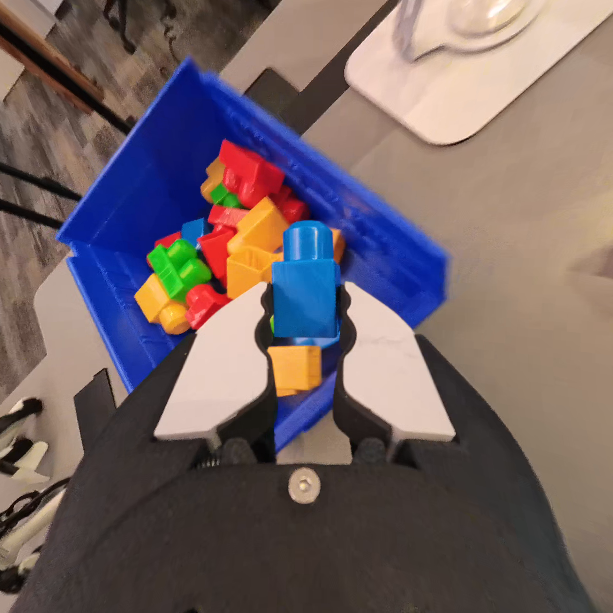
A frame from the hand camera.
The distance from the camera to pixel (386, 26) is 10.6 inches.
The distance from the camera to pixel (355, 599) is 1.5 inches.
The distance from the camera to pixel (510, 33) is 8.7 inches.
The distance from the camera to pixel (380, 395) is 2.8 inches.
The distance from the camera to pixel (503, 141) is 8.7 inches.
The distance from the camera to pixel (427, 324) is 8.7 inches.
